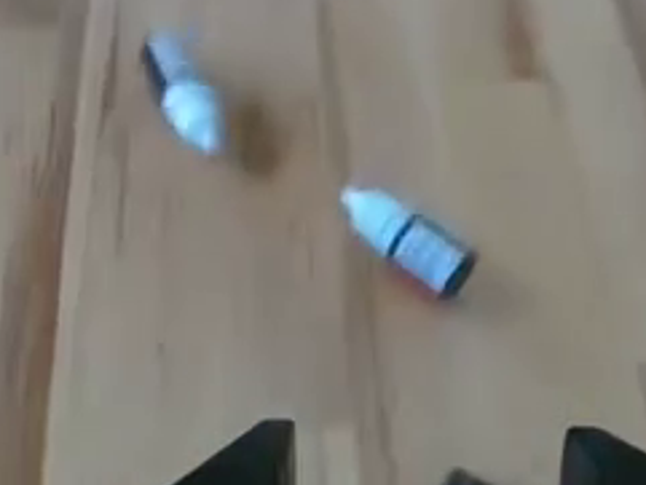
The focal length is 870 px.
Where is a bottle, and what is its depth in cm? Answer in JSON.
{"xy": [422, 247], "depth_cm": 27.9}
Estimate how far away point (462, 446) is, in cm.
26.4
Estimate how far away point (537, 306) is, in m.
0.295
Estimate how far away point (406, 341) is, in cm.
28.0
